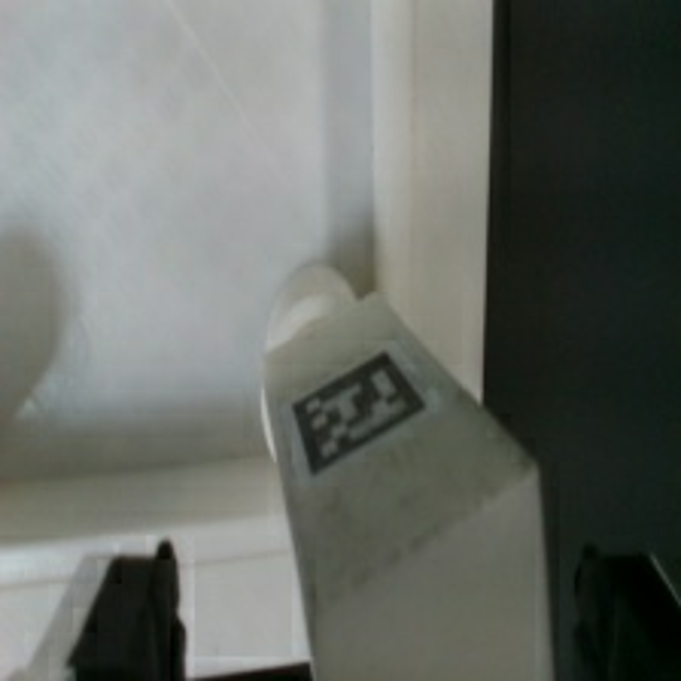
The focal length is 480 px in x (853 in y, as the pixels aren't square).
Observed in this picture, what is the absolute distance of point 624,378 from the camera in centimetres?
17.0

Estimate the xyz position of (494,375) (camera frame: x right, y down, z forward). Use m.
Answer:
(0.051, 0.008, 0.164)

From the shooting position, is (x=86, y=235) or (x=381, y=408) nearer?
(x=381, y=408)

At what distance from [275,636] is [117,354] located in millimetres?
67

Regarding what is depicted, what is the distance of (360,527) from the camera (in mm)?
66

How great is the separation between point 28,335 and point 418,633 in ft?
0.432

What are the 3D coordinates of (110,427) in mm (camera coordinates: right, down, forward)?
(-72, 16, 148)

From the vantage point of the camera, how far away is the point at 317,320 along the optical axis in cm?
11.9

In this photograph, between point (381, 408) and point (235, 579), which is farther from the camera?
point (235, 579)

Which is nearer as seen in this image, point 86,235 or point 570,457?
point 86,235

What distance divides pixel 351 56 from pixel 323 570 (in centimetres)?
10.1

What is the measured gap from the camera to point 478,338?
0.131 metres

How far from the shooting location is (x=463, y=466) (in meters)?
0.067

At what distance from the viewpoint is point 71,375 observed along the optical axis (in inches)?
5.69

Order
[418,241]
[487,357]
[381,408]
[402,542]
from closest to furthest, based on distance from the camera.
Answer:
1. [402,542]
2. [381,408]
3. [418,241]
4. [487,357]

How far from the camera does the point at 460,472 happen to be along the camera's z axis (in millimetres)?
66

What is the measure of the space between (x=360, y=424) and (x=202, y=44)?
89 mm

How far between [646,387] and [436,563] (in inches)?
5.72

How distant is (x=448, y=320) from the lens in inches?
5.10

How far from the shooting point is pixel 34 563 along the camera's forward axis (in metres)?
0.125

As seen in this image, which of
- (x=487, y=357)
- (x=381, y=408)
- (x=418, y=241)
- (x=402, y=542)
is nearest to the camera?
(x=402, y=542)

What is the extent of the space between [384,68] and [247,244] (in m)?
0.050

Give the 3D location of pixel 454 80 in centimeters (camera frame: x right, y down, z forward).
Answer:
(2.7, -3.6, 12.0)
